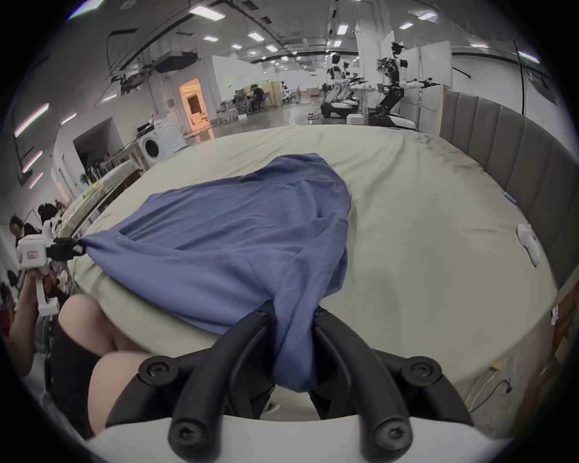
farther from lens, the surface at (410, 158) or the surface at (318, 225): The surface at (410, 158)
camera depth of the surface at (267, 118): 432.3 centimeters
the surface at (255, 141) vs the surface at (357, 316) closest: The surface at (357, 316)
